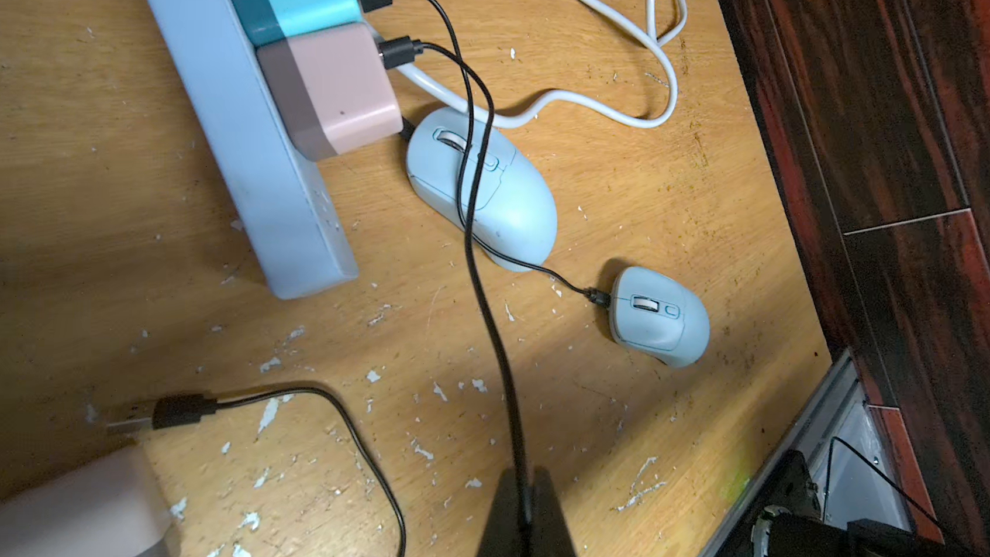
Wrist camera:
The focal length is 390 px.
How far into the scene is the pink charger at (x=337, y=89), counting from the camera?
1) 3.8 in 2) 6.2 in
2
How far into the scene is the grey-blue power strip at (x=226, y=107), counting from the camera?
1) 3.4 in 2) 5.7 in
2
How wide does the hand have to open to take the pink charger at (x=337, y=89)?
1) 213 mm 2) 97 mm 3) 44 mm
3
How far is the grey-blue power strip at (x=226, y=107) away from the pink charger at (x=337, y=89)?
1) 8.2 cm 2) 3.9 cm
2
